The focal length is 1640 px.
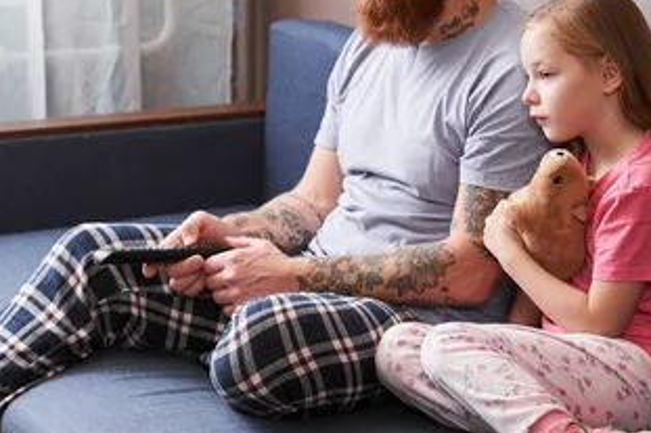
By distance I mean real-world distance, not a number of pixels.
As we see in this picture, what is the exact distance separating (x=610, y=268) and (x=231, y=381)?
1.67 ft

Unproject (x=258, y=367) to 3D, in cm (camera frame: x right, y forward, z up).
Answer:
(-9, 211, -19)

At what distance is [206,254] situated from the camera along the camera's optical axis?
7.93 feet

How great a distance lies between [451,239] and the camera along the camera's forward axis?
2318 mm

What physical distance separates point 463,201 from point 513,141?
0.37ft

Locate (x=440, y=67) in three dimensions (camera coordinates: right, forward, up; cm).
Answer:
(17, 244, 22)

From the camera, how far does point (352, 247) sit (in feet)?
8.22

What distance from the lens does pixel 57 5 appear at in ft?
11.4

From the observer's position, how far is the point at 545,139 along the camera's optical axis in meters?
2.30

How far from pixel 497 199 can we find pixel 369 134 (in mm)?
311

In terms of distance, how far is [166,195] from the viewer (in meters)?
3.24

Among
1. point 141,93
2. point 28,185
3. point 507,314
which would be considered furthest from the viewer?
point 141,93

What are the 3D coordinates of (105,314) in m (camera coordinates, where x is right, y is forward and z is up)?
(-0.32, 2.39, -0.14)

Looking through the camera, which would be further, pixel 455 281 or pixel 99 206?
pixel 99 206

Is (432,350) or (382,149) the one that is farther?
(382,149)

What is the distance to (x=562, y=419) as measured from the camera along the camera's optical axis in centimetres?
195

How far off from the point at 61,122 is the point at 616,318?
1397 mm

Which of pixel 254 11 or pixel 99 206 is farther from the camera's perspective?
pixel 254 11

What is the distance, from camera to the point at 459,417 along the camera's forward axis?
2.09 metres

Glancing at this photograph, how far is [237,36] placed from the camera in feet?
12.2

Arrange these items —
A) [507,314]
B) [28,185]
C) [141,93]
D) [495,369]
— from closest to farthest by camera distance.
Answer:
1. [495,369]
2. [507,314]
3. [28,185]
4. [141,93]

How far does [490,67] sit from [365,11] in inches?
9.0

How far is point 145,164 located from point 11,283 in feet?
1.72
